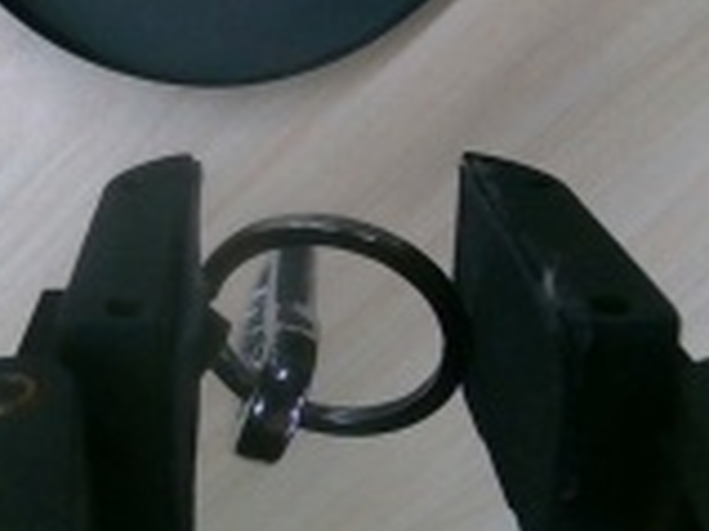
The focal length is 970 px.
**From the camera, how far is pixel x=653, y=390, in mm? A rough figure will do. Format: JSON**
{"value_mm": 78}

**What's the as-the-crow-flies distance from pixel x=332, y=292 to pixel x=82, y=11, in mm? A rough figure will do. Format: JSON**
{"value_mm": 101}

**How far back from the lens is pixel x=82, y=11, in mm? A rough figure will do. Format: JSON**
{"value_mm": 245}

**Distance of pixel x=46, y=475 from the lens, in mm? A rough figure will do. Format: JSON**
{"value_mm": 61}

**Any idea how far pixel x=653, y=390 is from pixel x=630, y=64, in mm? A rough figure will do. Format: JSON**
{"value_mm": 205}

